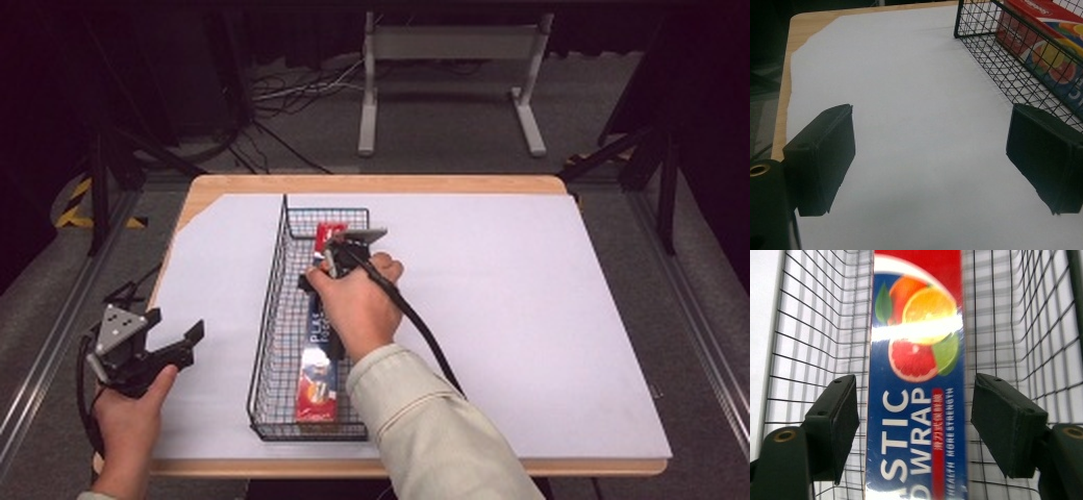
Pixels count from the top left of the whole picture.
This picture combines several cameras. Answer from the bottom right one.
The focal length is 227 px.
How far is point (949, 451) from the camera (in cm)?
10.3
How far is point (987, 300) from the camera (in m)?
0.16
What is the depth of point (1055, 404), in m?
0.14
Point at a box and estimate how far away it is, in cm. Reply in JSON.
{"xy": [915, 406], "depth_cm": 11.2}
